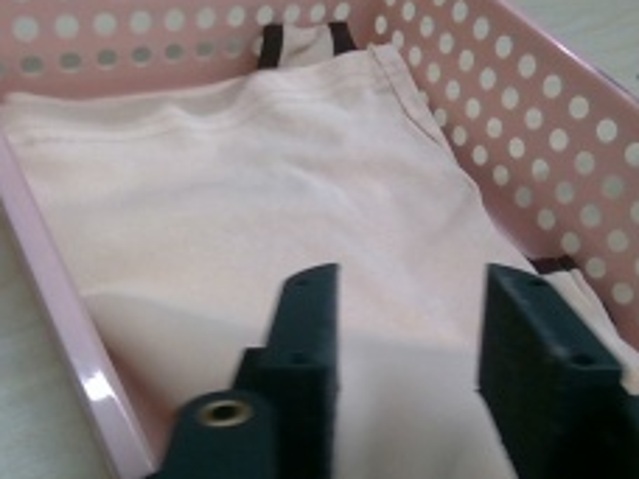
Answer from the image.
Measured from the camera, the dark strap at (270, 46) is 29.5 centimeters away.
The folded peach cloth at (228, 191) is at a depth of 25.2 centimeters.
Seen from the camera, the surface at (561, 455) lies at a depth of 7.4 centimeters.
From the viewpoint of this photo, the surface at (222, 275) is 22.3 centimeters away.
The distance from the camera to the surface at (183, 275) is 21.9 centimeters.
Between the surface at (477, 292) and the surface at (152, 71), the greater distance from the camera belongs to the surface at (152, 71).
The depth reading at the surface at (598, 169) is 23.5 centimeters.
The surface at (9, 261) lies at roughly 21.7 centimeters from the camera.
